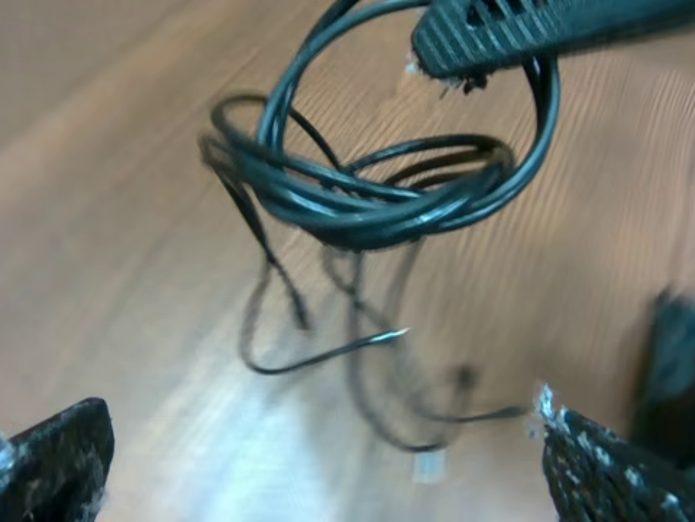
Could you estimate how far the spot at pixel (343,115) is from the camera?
608 millimetres
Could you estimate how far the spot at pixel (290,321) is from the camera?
457 millimetres
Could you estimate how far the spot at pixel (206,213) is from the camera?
519 millimetres
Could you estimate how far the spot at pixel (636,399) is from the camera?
429 millimetres
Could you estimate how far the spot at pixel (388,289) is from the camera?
479 millimetres
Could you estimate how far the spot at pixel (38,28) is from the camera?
540 millimetres
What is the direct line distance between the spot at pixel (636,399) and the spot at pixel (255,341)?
353 millimetres
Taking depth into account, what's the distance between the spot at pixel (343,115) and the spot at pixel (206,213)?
223 millimetres
